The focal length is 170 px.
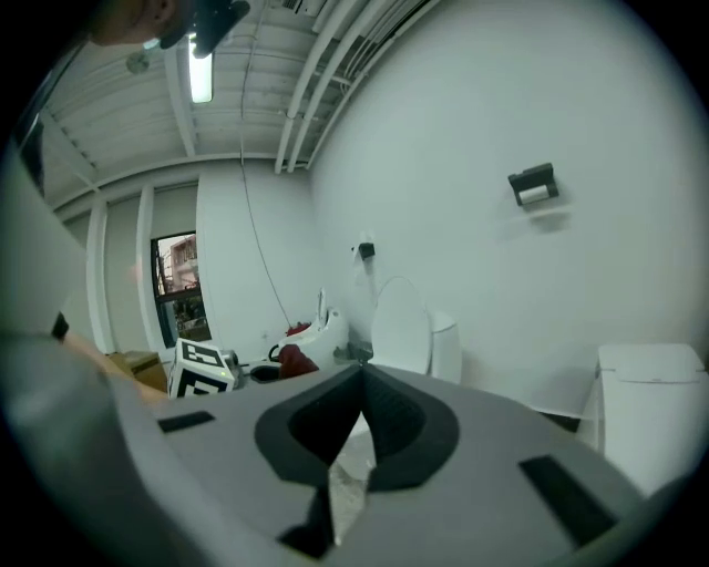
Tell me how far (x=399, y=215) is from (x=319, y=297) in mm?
1090

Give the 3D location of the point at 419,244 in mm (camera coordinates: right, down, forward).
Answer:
(361, -219, 956)

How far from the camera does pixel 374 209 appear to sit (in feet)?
4.016

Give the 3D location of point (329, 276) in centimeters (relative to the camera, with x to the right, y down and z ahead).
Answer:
(-38.3, -5.9, 216.1)

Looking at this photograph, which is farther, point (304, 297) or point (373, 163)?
point (304, 297)

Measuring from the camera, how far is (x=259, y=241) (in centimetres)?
191.8

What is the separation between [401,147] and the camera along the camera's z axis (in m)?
0.888

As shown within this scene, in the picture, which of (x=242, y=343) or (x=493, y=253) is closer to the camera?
(x=493, y=253)

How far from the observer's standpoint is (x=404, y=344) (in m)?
0.673

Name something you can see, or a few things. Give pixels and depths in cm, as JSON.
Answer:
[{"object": "cloth", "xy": [294, 360], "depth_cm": 24.5}, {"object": "toilet", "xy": [404, 327], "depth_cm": 68.1}]

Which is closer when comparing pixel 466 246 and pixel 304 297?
pixel 466 246

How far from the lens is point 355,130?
1.210 metres

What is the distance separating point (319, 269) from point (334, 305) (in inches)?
20.82

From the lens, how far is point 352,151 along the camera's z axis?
1.294 m

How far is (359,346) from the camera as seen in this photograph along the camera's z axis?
4.551 ft

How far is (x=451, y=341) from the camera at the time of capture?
0.590 m

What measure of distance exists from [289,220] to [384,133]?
163.3 cm

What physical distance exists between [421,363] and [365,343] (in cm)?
84.1
